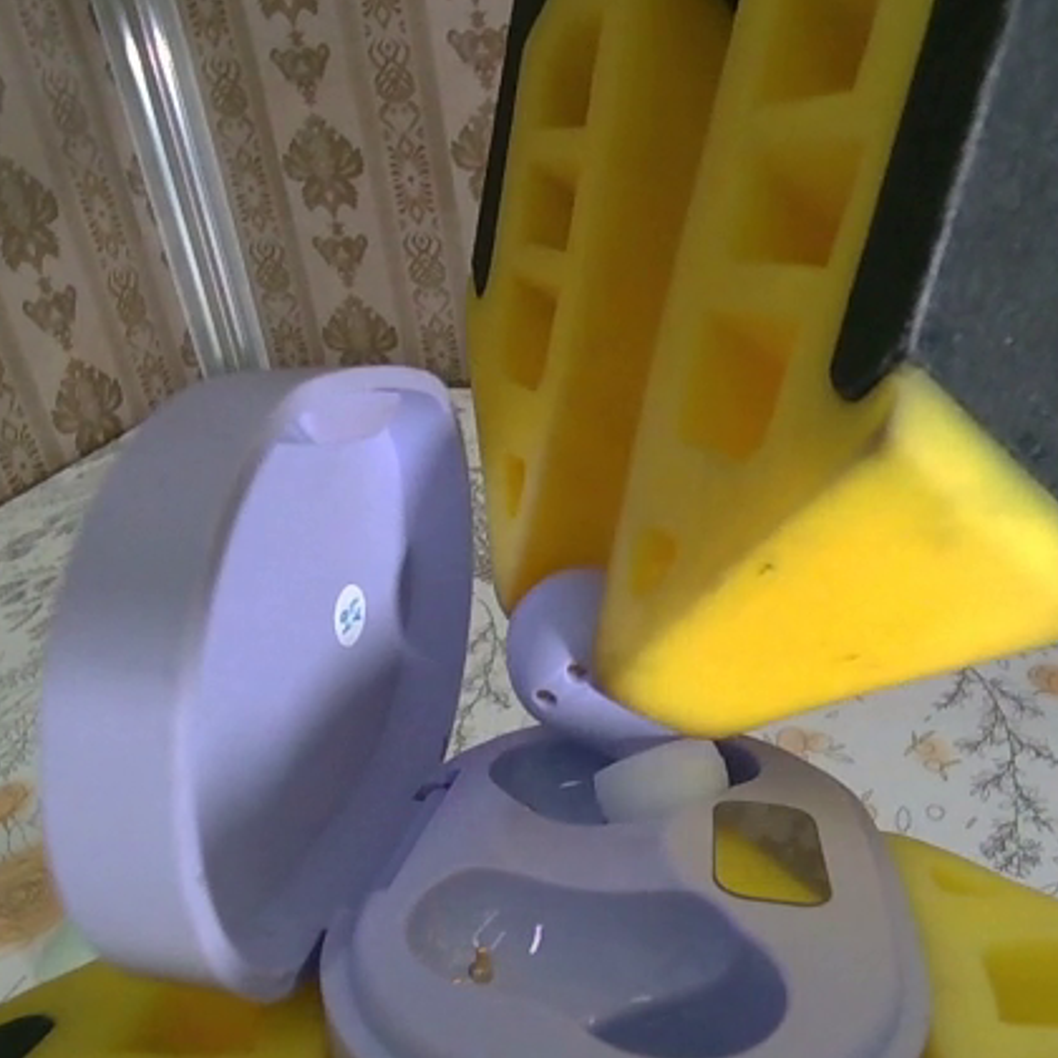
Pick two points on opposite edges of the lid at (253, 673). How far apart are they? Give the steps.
True size ≈ 3.6 cm
Edges: (211, 982), (294, 373)
Size in pixels = √((294 − 211)² + (982 − 373)²) = 615 px
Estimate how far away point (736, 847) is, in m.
0.074
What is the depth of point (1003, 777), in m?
0.332
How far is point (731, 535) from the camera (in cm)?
6.4
